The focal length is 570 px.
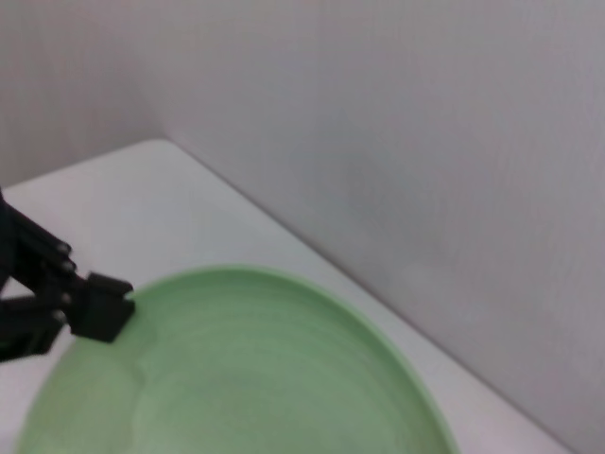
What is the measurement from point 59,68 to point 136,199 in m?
0.398

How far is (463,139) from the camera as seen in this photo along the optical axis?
0.373 meters

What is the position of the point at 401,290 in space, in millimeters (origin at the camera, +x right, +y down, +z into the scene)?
(79, 54, 491)

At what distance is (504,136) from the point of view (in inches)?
13.78

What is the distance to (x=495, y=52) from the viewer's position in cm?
33.0

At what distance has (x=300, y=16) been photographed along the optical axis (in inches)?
17.25

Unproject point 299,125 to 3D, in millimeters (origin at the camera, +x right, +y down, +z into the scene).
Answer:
(-8, -90, 498)

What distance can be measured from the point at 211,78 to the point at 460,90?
29.4 centimetres

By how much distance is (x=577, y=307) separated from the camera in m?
0.364

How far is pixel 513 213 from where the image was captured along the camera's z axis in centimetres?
36.9

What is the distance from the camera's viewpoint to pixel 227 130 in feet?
1.944

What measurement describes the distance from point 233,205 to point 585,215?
0.364 m

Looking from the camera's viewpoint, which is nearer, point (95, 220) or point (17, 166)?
point (95, 220)

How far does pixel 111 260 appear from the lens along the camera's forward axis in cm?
52.4

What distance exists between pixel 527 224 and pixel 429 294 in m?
0.121

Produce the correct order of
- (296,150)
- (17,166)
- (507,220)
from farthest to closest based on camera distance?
1. (17,166)
2. (296,150)
3. (507,220)

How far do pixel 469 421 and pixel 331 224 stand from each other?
20.4cm

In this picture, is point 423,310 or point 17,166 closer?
point 423,310

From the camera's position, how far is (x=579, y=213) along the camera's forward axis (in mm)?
334

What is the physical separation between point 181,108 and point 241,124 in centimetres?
11.3

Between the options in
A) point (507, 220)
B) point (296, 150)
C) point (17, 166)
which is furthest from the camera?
point (17, 166)

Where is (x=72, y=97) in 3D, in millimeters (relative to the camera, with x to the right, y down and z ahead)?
(-365, -201, 890)

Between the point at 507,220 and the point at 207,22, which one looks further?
the point at 207,22
